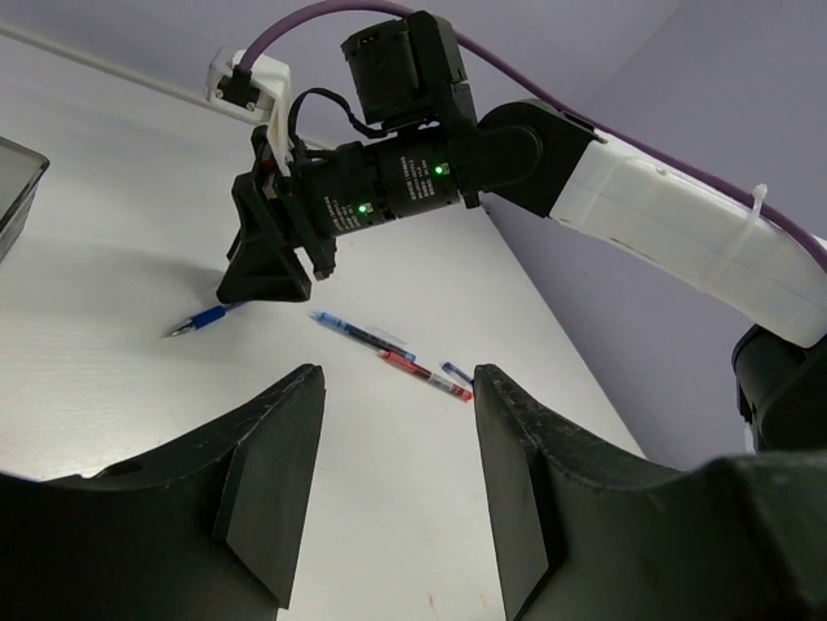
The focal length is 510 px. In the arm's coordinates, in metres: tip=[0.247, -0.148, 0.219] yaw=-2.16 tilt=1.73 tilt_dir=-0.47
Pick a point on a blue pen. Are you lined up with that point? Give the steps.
Blue pen: pixel (211, 316)
Where the gripper would land if lowered straight down: (155, 608)
Gap right in the image ≈ -0.039 m (measured parallel to the ground, though from here the point appears right of the landing spot)
Gap up in the image ≈ 0.197 m
Image right, in the arm's axes = (cos(yaw), sin(yaw)) = (cos(-2.16), sin(-2.16)) = (-0.556, -0.831)
Image up, in the arm's axes = (-sin(yaw), cos(yaw)) = (0.831, -0.556)
Move = gap right × image right + gap up × image up = -0.039 × (-0.556, -0.831) + 0.197 × (0.831, -0.556) = (0.185, -0.077) m
Goal = tip + move = (0.247, -0.148) + (0.185, -0.077) = (0.432, -0.225) m
Length of the move = √(0.185² + (-0.077)²) = 0.200 m
Lined up (within 0.02 m)? 0.200 ≥ 0.02, so no
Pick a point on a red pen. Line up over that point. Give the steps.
Red pen: pixel (394, 359)
Where the gripper would land if lowered straight down: (155, 608)
Gap right in the image ≈ 0.136 m
Gap up in the image ≈ 0.261 m
Image right, in the arm's axes = (cos(yaw), sin(yaw)) = (cos(-2.16), sin(-2.16)) = (-0.556, -0.831)
Image up, in the arm's axes = (-sin(yaw), cos(yaw)) = (0.831, -0.556)
Move = gap right × image right + gap up × image up = 0.136 × (-0.556, -0.831) + 0.261 × (0.831, -0.556) = (0.141, -0.258) m
Goal = tip + move = (0.247, -0.148) + (0.141, -0.258) = (0.388, -0.406) m
Length of the move = √(0.141² + (-0.258)²) = 0.294 m
Lined up to begin with (within 0.02 m)? 0.294 ≥ 0.02, so no
